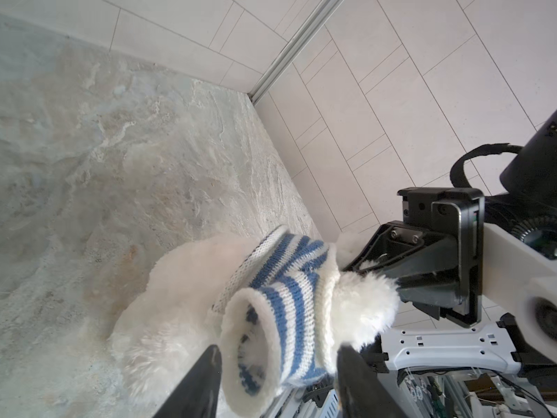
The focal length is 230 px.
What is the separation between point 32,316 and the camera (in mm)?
251

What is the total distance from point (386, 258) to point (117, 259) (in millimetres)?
354

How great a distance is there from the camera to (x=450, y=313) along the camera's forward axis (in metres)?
0.190

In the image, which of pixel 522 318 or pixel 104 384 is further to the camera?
pixel 104 384

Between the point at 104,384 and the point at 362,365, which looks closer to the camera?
the point at 362,365

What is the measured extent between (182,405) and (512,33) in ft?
2.683

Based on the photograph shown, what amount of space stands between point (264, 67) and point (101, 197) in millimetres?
660

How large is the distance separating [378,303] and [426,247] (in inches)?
2.14

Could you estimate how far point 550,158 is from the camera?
6.62 inches

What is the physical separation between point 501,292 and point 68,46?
0.685 meters

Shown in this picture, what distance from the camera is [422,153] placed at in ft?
2.152

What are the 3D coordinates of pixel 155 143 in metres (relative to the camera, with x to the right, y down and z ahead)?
(-0.246, -0.121, 0.473)

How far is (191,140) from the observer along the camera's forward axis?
0.546 meters

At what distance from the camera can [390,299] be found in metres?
0.148

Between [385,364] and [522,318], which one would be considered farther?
[385,364]

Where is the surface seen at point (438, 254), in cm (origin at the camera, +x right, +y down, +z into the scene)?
(11.2, 3.0, 16.1)

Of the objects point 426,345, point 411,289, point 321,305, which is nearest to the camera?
point 321,305

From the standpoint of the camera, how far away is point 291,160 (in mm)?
876

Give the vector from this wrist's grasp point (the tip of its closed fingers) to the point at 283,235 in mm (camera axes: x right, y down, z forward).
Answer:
(4, -38, 70)

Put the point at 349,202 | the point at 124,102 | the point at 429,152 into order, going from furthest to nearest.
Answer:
the point at 349,202, the point at 429,152, the point at 124,102

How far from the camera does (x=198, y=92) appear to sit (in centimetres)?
64.7

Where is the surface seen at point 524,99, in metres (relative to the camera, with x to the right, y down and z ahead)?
(0.548, -0.227, 0.535)

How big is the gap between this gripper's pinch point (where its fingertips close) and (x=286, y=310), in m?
0.024

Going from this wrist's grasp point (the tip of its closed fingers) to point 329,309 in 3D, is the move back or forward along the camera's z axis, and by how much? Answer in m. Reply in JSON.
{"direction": "forward", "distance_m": 0.035}

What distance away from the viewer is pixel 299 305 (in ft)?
0.385

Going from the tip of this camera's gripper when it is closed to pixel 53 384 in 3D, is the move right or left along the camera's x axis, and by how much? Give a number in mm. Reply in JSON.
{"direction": "left", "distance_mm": 240}

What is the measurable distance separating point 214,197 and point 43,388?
364 mm
